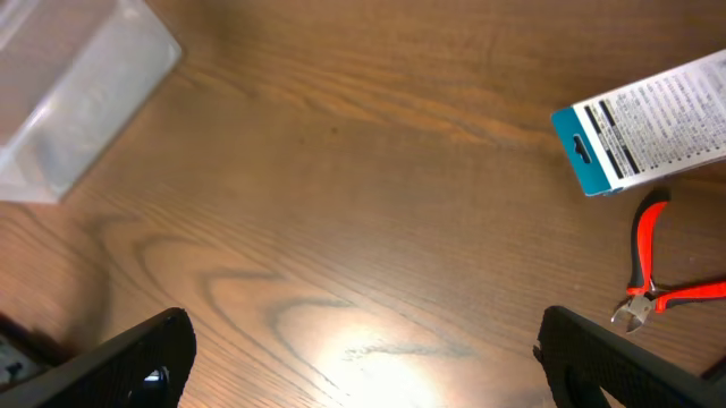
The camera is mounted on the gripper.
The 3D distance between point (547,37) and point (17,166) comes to 62 cm.
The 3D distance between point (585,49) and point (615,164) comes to 11 cm.
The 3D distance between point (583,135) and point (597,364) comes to 27 cm.
